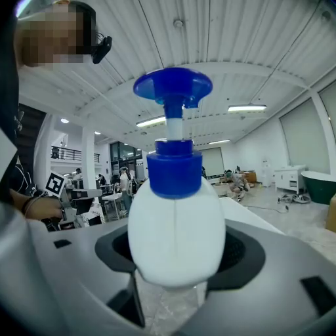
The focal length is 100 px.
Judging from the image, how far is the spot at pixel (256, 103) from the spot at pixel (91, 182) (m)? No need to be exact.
The spot at pixel (256, 103) and the spot at pixel (91, 182) sit about 5.0 meters from each other.
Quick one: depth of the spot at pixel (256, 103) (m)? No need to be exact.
The distance between the camera and the spot at pixel (256, 103) comes out to 2.0 meters.
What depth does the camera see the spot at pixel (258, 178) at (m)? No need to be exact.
From where the picture was taken, the spot at pixel (258, 178) is about 3.7 meters away.
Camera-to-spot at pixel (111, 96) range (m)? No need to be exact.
The distance from the camera to the spot at pixel (111, 96) is 1.5 meters.
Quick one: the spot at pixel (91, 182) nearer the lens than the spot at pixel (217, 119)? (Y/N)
Y.
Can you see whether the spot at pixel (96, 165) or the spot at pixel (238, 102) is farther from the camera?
In this photo, of the spot at pixel (96, 165) and the spot at pixel (238, 102), the more distant one is the spot at pixel (96, 165).
